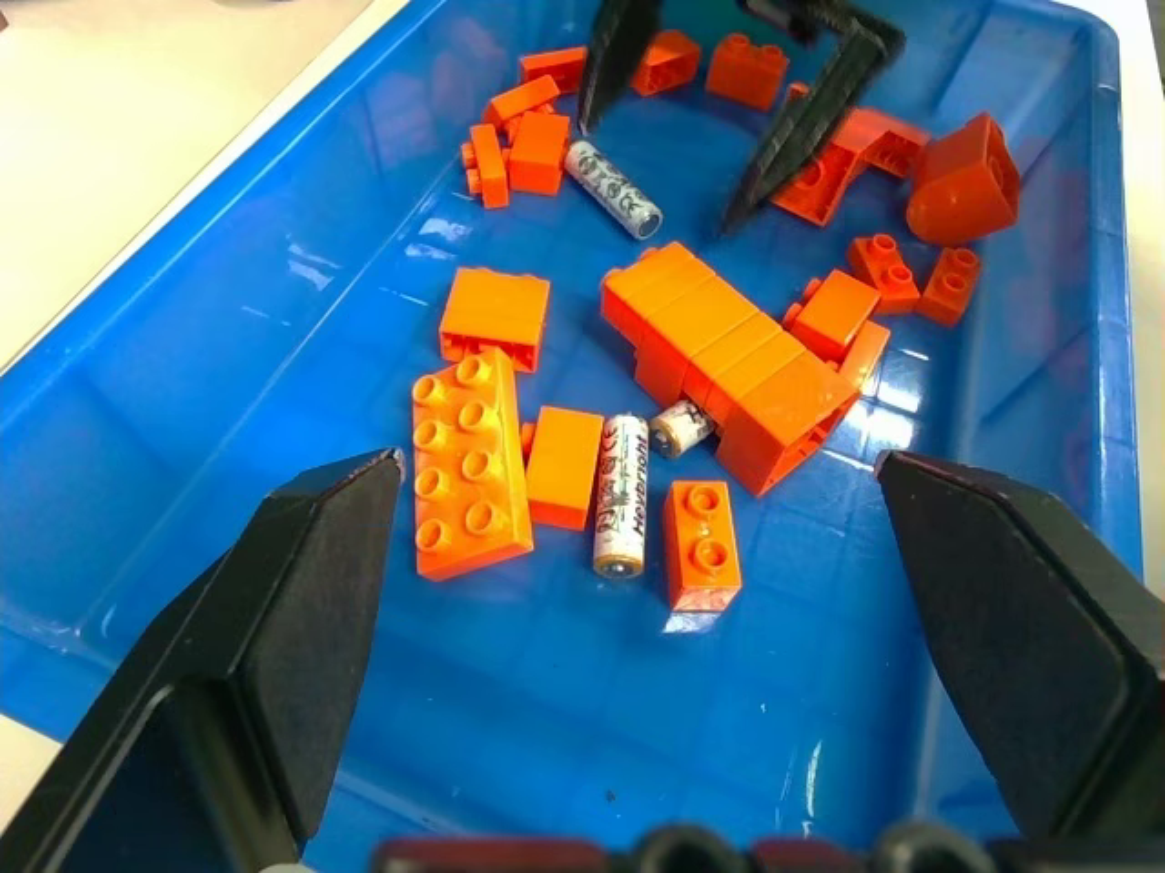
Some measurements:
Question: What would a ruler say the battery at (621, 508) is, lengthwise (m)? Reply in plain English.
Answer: Probably 0.044 m.

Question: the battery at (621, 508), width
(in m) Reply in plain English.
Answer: Looks like 0.012 m.

